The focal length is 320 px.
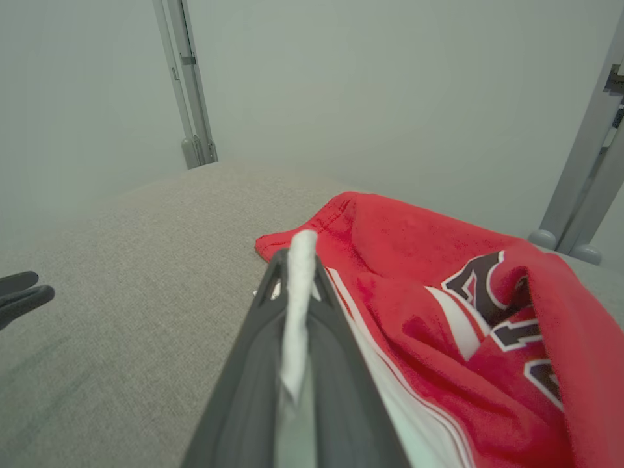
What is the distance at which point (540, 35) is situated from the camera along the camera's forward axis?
18.18 inches

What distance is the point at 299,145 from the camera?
0.84m

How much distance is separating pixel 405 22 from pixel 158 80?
0.70 metres

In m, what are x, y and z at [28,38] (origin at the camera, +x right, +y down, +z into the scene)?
(-0.626, -0.435, 0.630)

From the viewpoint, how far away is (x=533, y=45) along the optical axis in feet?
1.55

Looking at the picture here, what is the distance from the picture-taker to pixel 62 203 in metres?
0.81

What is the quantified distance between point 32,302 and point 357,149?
26.31 inches

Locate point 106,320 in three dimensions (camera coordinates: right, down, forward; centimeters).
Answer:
(-17.0, 7.2, 25.1)

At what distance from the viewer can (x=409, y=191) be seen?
0.70 meters

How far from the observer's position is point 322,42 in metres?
0.67

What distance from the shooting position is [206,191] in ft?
1.45

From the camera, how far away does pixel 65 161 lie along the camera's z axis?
78.3 centimetres

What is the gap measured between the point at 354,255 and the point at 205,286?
0.14m

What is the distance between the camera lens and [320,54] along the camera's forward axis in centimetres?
68.6

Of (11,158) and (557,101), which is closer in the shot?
(557,101)

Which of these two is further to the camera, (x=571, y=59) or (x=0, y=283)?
(x=571, y=59)

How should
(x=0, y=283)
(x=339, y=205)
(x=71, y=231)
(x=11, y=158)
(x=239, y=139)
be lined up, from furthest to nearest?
(x=239, y=139)
(x=11, y=158)
(x=71, y=231)
(x=339, y=205)
(x=0, y=283)

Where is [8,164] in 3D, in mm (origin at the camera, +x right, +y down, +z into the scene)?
(-712, -165, 676)

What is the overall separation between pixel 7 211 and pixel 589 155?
3.861ft

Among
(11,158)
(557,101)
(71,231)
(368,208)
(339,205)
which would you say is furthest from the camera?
(11,158)

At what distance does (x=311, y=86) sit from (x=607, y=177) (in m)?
0.56

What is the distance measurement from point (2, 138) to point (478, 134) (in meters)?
0.99

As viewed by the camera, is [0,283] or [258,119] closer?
[0,283]
